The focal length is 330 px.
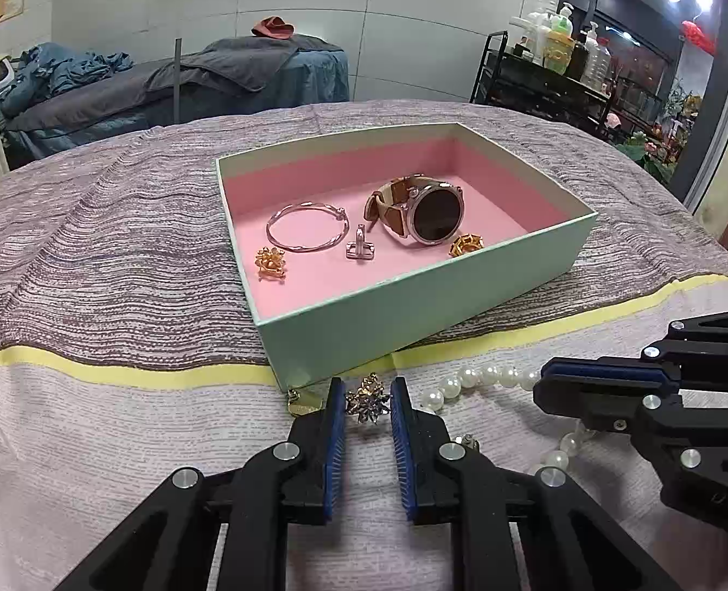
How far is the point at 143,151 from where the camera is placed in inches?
11.60

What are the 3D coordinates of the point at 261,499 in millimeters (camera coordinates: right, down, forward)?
(-22, 44, 60)

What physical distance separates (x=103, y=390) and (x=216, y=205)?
16.3cm

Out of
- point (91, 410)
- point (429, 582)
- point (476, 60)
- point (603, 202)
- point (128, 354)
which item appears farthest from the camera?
point (476, 60)

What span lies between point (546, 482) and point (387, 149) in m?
0.240

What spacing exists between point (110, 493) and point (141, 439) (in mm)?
29

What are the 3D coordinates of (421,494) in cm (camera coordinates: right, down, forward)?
(1.3, 4.6, 6.7)

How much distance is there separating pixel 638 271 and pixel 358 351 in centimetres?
23.8

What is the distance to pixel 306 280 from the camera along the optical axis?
0.185 m

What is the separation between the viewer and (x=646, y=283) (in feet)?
0.635

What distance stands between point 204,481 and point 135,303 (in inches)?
5.27

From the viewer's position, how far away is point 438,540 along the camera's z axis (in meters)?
0.091

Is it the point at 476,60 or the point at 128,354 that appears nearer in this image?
the point at 128,354

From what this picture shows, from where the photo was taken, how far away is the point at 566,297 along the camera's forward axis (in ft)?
0.595

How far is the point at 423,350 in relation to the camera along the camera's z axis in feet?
0.506

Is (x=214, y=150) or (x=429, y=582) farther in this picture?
(x=214, y=150)

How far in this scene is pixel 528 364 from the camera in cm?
14.9

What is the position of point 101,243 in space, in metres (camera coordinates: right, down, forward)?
(-0.190, -0.038, 0.184)

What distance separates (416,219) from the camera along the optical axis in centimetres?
19.2

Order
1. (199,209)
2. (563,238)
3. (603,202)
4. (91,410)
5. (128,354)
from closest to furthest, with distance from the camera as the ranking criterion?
(91,410) < (128,354) < (563,238) < (199,209) < (603,202)

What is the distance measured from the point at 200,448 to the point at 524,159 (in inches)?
14.74

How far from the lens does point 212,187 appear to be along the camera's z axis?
0.823ft

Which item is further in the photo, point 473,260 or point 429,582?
point 473,260
